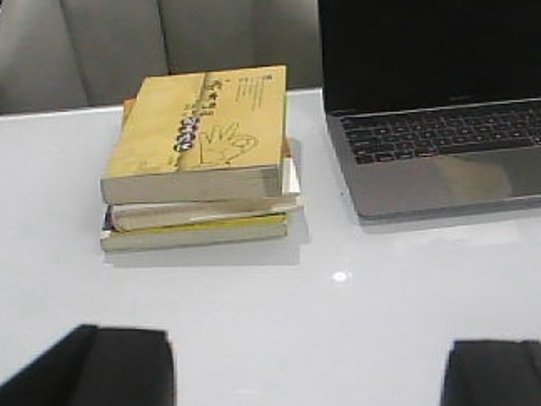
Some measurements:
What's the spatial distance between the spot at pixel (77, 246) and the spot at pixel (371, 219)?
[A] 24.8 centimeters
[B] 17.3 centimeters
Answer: [A] 24.8 centimeters
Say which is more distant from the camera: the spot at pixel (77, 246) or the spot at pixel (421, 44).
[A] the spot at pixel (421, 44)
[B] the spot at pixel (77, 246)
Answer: [A] the spot at pixel (421, 44)
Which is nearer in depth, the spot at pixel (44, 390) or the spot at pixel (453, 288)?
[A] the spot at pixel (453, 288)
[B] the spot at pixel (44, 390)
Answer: [B] the spot at pixel (44, 390)
